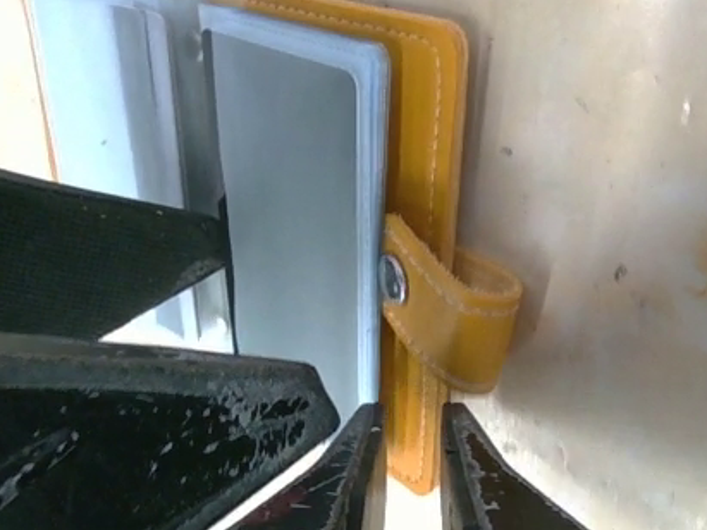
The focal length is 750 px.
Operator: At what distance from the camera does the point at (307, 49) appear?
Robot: The camera is 5.5 inches from the point at (307, 49).
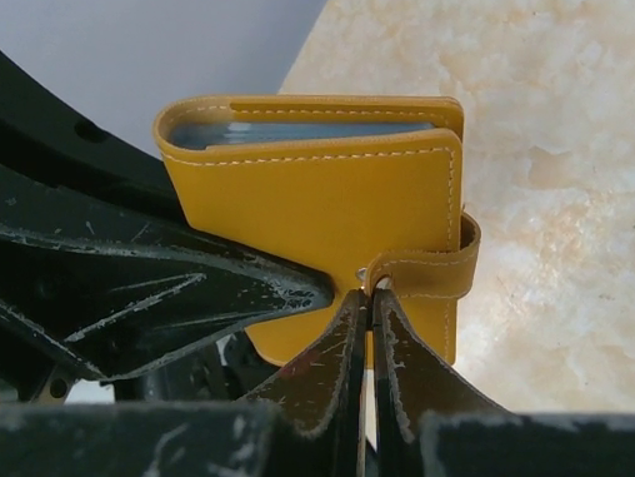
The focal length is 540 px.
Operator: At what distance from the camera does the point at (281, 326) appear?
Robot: The camera is 7.0 inches from the point at (281, 326).
